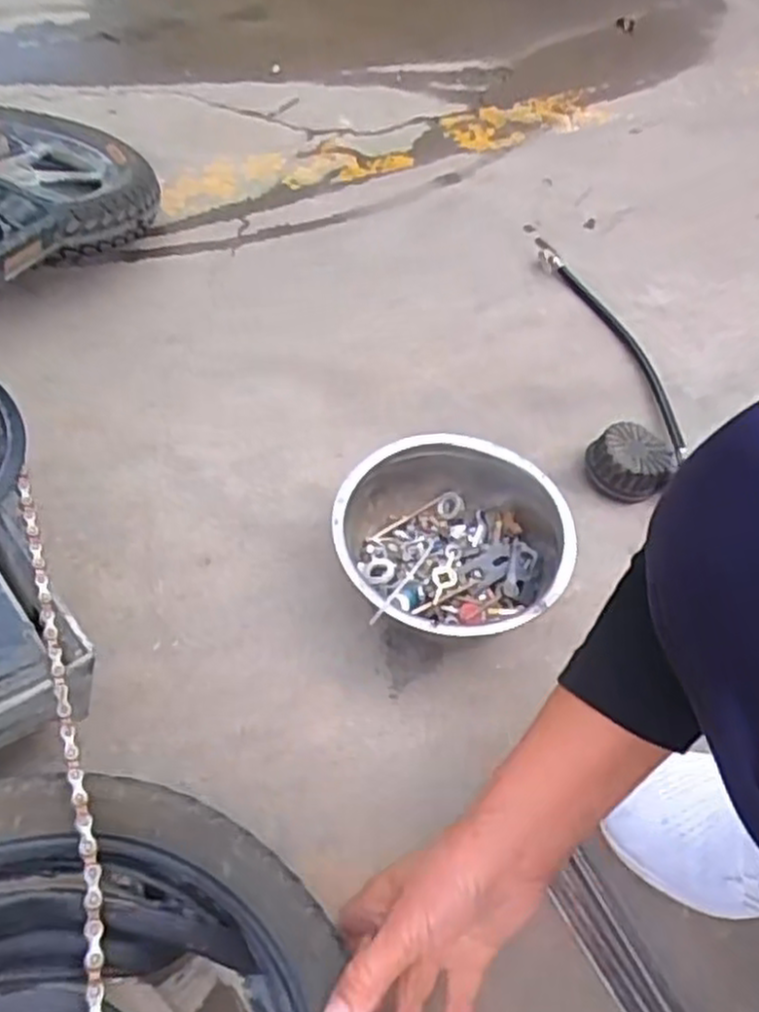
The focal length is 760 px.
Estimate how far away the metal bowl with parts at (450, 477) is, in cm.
62.3
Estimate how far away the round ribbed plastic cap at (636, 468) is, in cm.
72.3
